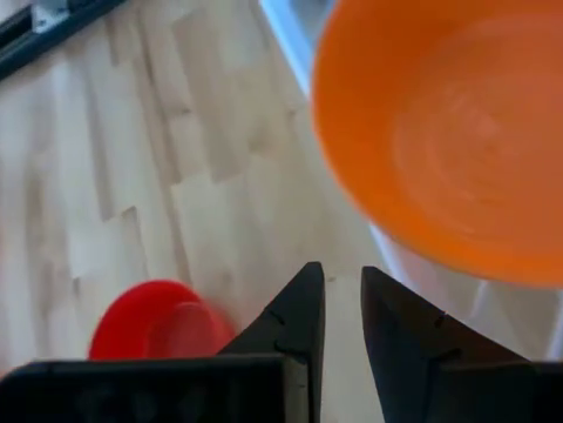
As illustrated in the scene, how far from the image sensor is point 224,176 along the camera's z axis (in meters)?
0.357

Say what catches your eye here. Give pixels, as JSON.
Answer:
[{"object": "orange bowl", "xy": [508, 129]}]

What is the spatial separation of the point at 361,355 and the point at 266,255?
0.109 metres

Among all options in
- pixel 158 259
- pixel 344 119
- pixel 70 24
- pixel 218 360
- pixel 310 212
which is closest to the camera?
pixel 218 360

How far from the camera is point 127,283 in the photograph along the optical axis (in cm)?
36.6

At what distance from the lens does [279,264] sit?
1.019 ft

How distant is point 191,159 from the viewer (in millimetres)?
378

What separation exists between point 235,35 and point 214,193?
0.173 metres

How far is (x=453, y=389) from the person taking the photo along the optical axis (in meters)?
0.051

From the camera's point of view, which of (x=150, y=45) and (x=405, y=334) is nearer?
(x=405, y=334)

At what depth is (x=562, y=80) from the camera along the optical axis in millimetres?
108

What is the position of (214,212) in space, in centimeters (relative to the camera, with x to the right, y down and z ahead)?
(-6.0, 0.1, 35.0)

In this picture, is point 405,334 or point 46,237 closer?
point 405,334

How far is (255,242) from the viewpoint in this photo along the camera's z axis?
32.5 cm

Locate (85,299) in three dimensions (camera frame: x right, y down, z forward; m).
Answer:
(-0.189, 0.085, 0.380)

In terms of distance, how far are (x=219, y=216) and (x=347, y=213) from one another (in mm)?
117

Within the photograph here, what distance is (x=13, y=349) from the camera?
1.305 feet

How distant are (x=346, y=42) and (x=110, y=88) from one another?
41.3cm
